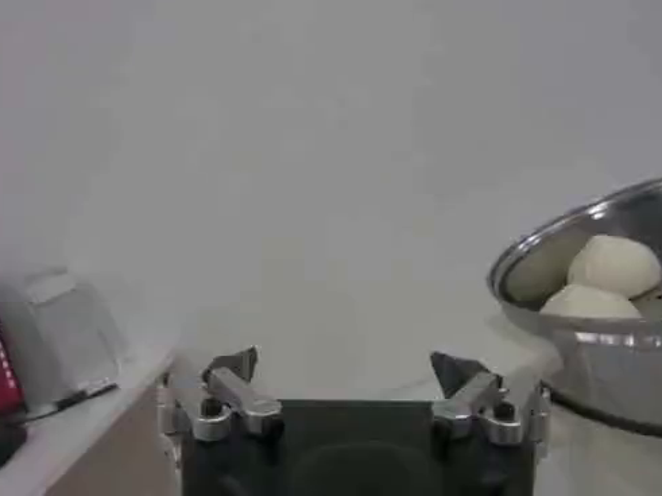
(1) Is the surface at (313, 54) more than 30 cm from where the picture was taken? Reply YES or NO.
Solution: YES
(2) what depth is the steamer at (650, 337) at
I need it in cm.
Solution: 22.8 cm
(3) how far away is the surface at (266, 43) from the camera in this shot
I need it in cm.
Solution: 64.3 cm
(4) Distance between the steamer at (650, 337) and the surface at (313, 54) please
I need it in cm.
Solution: 55.6 cm
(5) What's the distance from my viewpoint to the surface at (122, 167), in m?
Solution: 0.708 m
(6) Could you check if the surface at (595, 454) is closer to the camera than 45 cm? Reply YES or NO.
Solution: YES
